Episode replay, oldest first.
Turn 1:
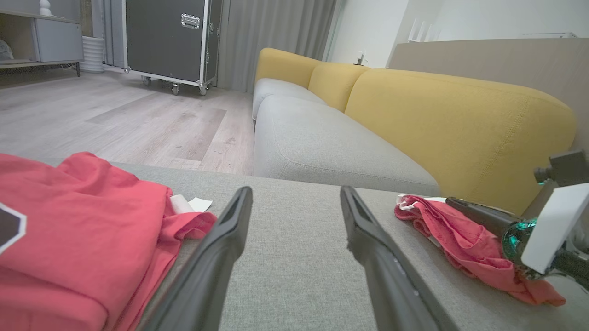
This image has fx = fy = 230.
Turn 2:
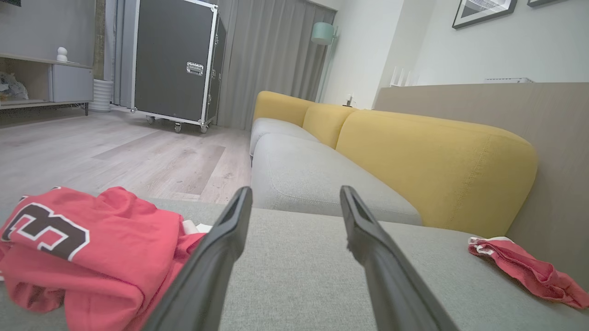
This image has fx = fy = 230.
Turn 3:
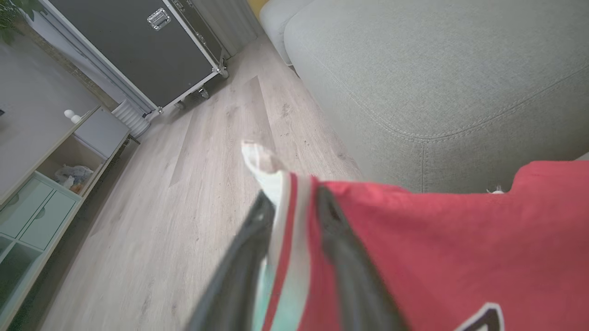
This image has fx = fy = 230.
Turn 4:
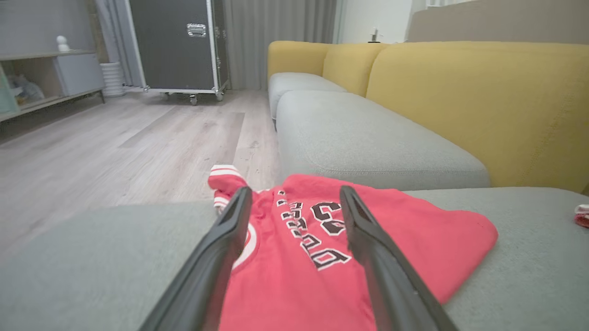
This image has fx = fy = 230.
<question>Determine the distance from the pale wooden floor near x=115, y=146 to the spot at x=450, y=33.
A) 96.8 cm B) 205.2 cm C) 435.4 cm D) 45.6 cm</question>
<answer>B</answer>
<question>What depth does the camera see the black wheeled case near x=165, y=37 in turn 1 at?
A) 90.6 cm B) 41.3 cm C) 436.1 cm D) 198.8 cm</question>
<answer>D</answer>
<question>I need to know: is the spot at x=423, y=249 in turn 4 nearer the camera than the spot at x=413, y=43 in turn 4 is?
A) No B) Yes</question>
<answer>B</answer>
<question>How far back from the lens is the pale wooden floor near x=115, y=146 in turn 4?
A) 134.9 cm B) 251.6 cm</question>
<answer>A</answer>
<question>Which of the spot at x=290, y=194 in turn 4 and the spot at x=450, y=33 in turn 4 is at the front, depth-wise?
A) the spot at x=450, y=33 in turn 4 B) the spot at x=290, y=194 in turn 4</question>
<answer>B</answer>
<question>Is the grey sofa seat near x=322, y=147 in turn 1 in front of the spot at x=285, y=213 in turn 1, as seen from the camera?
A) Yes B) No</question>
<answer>B</answer>
